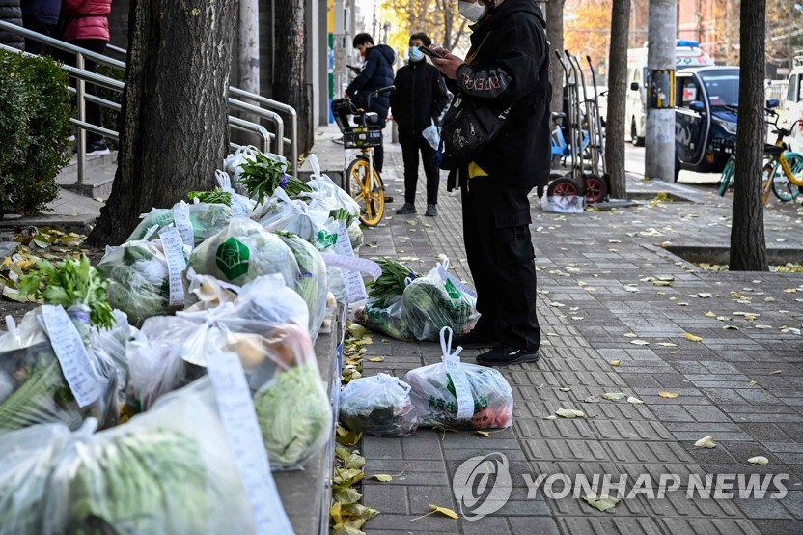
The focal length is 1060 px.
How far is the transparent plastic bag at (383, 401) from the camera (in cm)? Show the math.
Endpoints: (339, 407), (415, 407)
Actual span: about 34.2 cm
Span in pixels = 415 - 339 = 76 px
Depth = focal length * actual span / span in pixels = 1060 * 34.2 / 76 = 477.0 cm
